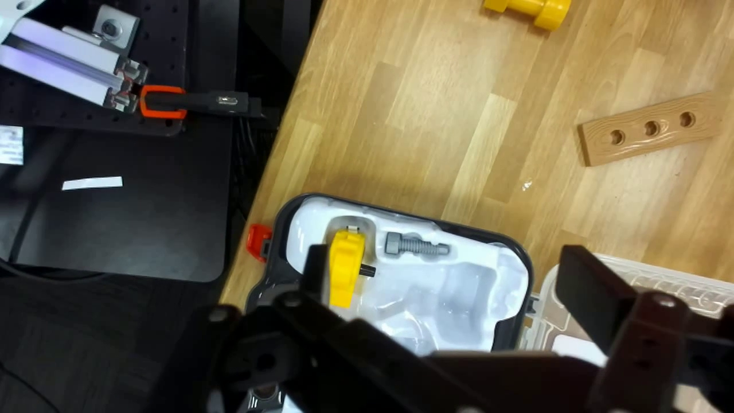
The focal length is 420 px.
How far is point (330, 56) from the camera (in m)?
0.385
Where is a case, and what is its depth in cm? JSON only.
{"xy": [474, 234], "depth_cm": 35.0}
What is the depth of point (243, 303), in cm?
40.8
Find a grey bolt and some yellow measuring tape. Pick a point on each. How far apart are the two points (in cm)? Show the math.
Grey bolt: pixel (418, 245), depth ≈ 34.9 cm
Yellow measuring tape: pixel (346, 267), depth ≈ 34.0 cm
Offset across the image ≈ 6.1 cm
Depth offset = 34.9 − 34.0 = 0.9 cm
Straight-line distance = √(offset across the image² + depth offset²) = √(6.1² + 0.9²) = 6.2 cm
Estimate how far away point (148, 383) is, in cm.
119.6
